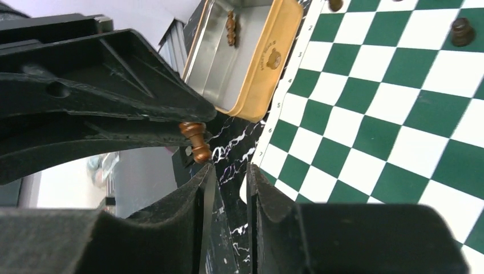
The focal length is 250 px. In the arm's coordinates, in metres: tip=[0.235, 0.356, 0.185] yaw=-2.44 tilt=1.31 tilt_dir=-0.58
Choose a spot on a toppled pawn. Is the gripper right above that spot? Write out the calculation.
Toppled pawn: at (463, 32)
Spot straight below the gripper: (348, 188)
Offset right in the image ≈ 0.119 m
Offset up in the image ≈ 0.109 m
Image right, in the arm's axes = (cos(yaw), sin(yaw)) = (cos(-2.44), sin(-2.44)) = (-0.764, -0.645)
Image up, in the arm's axes = (-sin(yaw), cos(yaw)) = (0.645, -0.764)
Move = offset right × image right + offset up × image up = 0.119 × (-0.764, -0.645) + 0.109 × (0.645, -0.764) = (-0.021, -0.160) m
Goal = tip + move = (0.235, 0.356) + (-0.021, -0.160) = (0.214, 0.196) m
Distance to move = √((-0.021)² + (-0.160)²) = 0.161 m
Lined up (within 0.02 m)? 0.161 ≥ 0.02, so no
